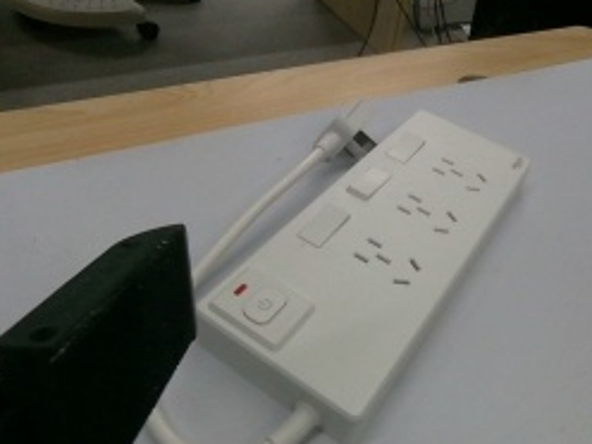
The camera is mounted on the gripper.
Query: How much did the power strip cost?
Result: I can't tell what the power strip cost from a photo.
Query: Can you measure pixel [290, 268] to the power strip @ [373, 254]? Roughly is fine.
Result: roughly 4 centimeters
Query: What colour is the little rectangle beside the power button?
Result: Red
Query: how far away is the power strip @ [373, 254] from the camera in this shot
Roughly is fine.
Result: roughly 25 centimeters
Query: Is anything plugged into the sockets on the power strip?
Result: No, they're all empty
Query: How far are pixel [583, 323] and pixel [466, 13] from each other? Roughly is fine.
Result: roughly 200 centimeters
